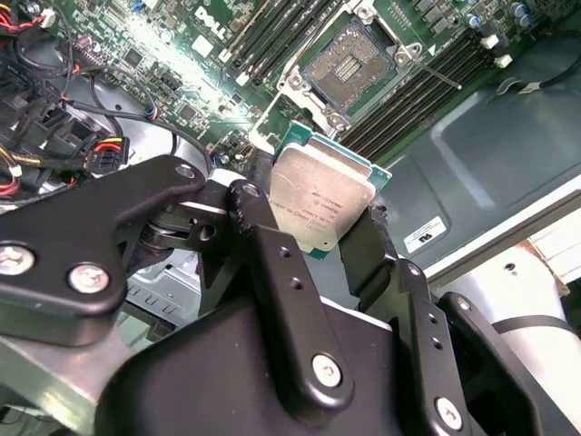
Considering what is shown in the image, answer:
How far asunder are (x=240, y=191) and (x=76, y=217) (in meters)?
0.05

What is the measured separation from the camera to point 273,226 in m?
0.10

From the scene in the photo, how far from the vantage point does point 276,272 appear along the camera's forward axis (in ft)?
0.26

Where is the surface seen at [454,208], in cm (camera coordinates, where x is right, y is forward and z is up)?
(11.2, 24.4, 0.5)

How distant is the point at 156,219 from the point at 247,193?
0.091 ft

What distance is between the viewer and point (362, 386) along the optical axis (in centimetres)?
7.2

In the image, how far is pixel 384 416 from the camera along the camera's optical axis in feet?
0.23

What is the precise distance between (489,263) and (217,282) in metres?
0.39

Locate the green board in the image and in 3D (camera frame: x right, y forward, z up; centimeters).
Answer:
(164, 55), at (-10.0, 28.6, 12.9)

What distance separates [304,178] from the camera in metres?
0.14

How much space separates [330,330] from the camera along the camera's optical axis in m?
0.07

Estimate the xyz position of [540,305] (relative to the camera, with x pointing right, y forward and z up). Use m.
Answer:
(0.256, 0.362, -0.091)

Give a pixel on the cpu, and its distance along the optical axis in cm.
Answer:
(322,196), 14.5 cm

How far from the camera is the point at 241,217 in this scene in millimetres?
99

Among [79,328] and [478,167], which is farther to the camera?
[478,167]

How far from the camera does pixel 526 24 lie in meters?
0.27

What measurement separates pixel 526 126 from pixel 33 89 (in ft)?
1.14

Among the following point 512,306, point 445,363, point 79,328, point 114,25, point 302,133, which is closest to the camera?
point 79,328

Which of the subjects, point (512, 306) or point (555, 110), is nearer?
point (555, 110)
